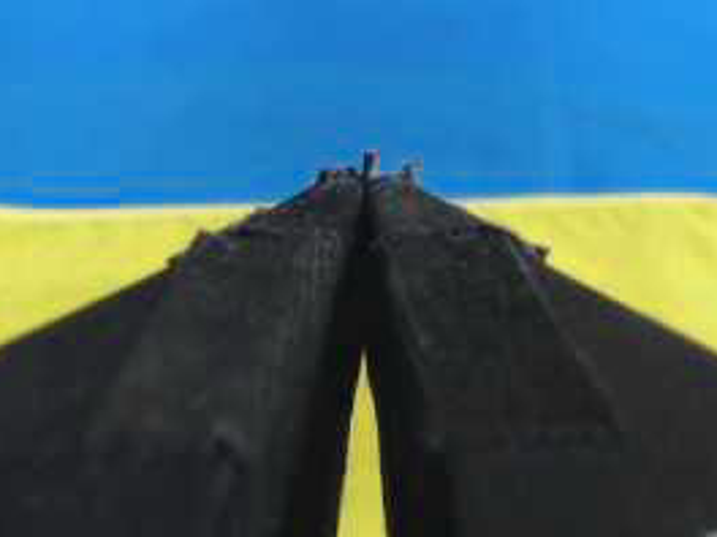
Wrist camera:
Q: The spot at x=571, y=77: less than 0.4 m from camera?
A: No.
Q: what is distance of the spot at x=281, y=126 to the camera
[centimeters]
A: Around 62.9 cm.
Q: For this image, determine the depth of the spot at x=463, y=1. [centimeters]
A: Roughly 70.6 cm from the viewpoint.
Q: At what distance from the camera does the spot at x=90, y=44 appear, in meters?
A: Close to 0.673 m.
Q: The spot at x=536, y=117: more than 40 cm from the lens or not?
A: Yes.
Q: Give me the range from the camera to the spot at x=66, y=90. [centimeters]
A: I'd estimate 64.6 cm.
